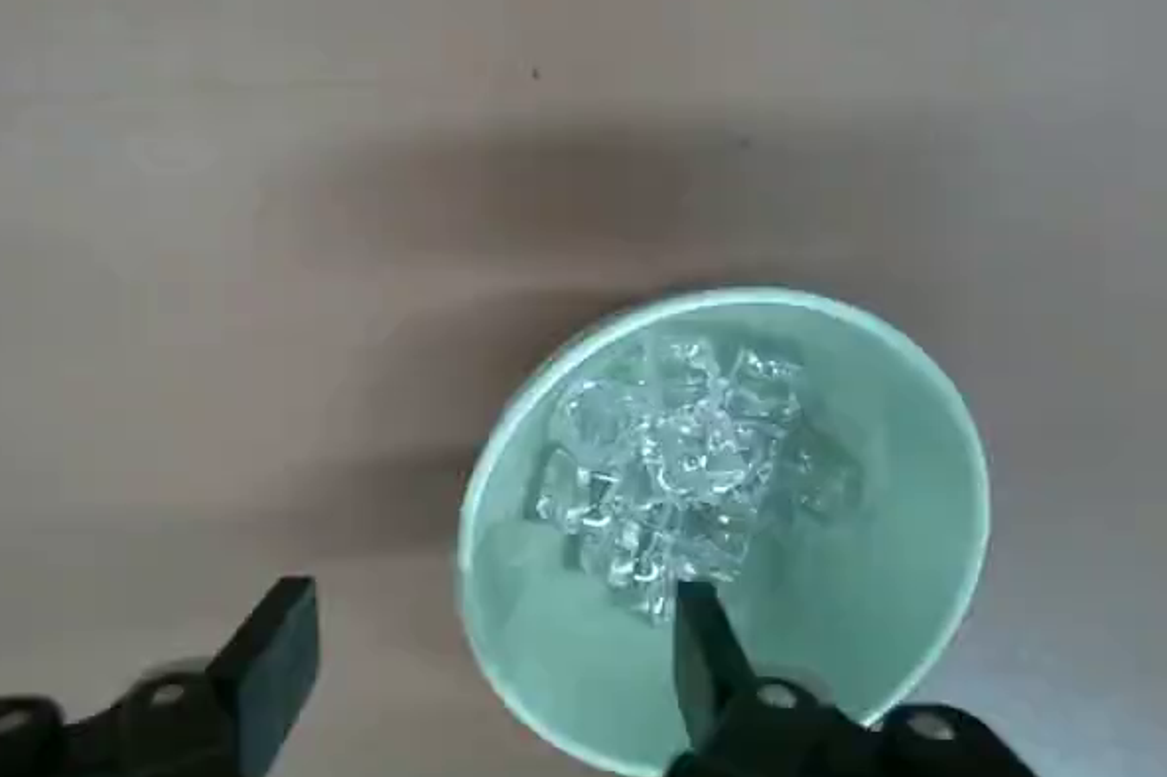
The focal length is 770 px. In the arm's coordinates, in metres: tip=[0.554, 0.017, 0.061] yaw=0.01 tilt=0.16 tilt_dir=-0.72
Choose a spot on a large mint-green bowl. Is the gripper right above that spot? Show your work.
Large mint-green bowl: at (848, 610)
Going straight down, the gripper lands at: (494, 551)
Error right in the image: about 0.087 m
Error up in the image: about -0.019 m
Image right, in the arm's axes = (cos(yaw), sin(yaw)) = (cos(0.01), sin(0.01)) = (1.000, 0.010)
Image up, in the arm's axes = (-sin(yaw), cos(yaw)) = (-0.010, 1.000)
Move = error right * image right + error up * image up = 0.087 * (1.000, 0.010) + (-0.019) * (-0.010, 1.000) = (0.087, -0.018) m
Goal = tip + move = (0.554, 0.017) + (0.087, -0.018) = (0.641, -0.001) m
Length of the move = sqrt(0.087^2 + (-0.018)^2) = 0.089 m
Lined up (within 0.02 m)? 0.089 >= 0.02, so no
